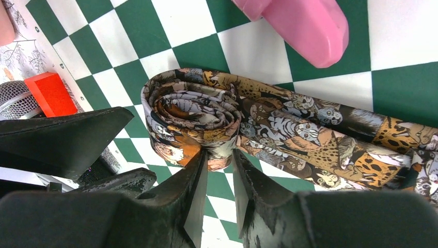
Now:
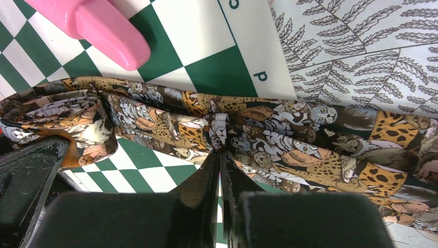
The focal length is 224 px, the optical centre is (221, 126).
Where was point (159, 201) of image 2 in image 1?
on the gripper
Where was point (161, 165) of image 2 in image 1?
hidden
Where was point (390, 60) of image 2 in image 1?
out of view
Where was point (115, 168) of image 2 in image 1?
hidden
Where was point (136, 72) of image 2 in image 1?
[286, 68]
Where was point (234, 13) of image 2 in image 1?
out of view
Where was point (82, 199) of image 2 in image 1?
on the gripper
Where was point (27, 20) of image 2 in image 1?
out of view
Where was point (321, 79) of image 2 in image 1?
out of view
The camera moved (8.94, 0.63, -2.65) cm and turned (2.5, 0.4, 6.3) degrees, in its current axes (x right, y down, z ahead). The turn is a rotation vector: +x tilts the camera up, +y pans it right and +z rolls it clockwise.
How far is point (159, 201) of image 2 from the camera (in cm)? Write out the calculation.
Same point in image 1: it moves with the camera, so can't triangulate
Estimated depth ≈ 3.3 cm
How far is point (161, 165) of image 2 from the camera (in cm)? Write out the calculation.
Same point in image 1: hidden, so can't triangulate
Estimated depth ≈ 20.2 cm
